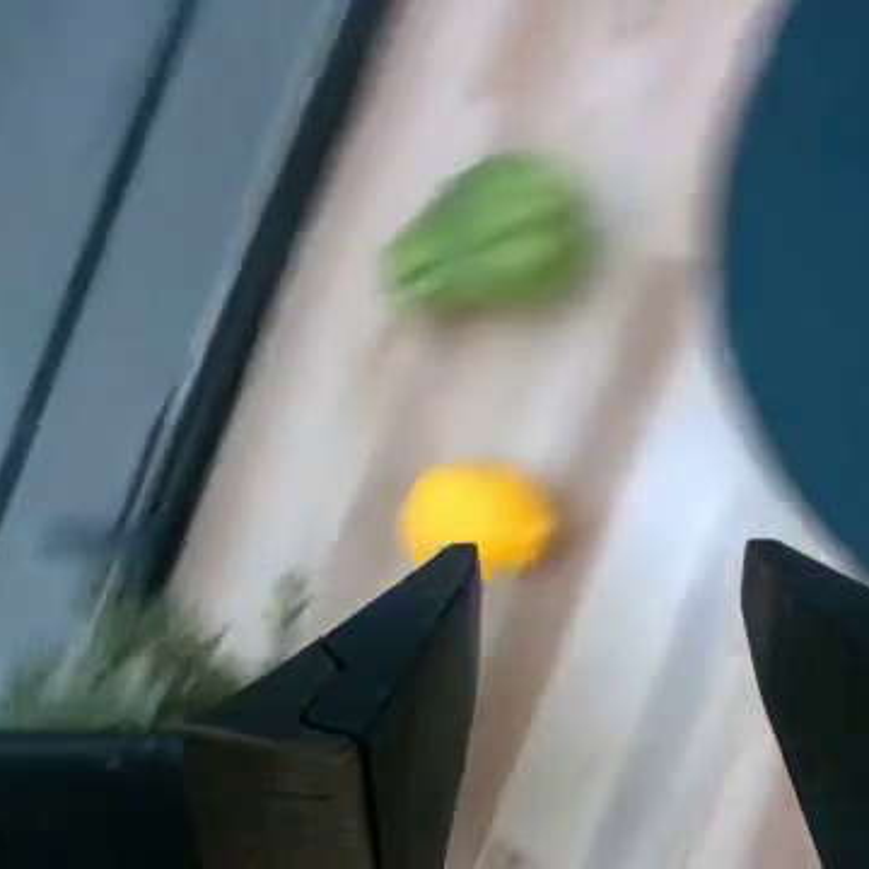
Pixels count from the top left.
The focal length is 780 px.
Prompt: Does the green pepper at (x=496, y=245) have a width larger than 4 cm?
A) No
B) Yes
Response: B

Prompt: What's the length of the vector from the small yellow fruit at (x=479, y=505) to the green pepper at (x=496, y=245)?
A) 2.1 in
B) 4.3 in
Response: B

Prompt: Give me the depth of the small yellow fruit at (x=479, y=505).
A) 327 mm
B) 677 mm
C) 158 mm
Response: A

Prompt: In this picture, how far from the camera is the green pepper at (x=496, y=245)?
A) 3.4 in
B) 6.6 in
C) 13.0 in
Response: C

